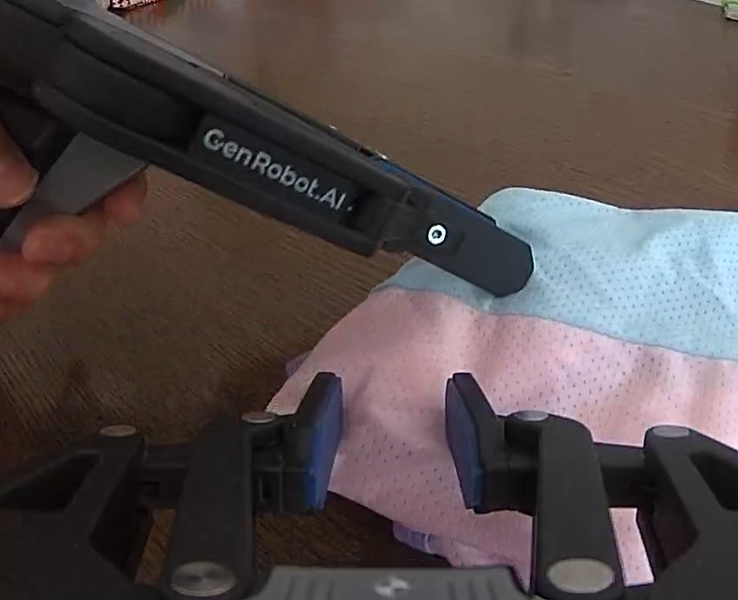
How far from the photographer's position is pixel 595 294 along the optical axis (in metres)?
0.19

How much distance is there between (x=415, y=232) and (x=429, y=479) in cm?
5.7

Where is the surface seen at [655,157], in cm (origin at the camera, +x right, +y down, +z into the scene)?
(15.6, -7.5, 32.0)

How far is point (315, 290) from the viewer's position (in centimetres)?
25.4

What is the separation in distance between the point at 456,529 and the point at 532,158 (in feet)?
0.78

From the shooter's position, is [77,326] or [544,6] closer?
[77,326]

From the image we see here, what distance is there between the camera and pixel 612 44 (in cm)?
47.6

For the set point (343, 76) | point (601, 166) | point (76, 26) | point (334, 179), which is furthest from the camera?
point (343, 76)

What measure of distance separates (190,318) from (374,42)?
335mm

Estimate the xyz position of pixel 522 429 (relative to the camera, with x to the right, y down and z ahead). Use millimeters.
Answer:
(24, 21, 99)

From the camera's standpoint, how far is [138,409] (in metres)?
0.21

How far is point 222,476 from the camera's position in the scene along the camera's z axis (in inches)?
3.09

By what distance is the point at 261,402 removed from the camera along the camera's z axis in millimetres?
211

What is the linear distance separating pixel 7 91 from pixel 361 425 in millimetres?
119

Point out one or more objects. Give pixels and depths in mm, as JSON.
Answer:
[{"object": "garment", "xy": [578, 338], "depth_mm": 180}, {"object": "bench", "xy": [482, 80], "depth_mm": 417}]

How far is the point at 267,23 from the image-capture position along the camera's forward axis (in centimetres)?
56.4

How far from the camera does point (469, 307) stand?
0.19 meters

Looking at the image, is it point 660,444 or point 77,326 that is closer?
point 660,444
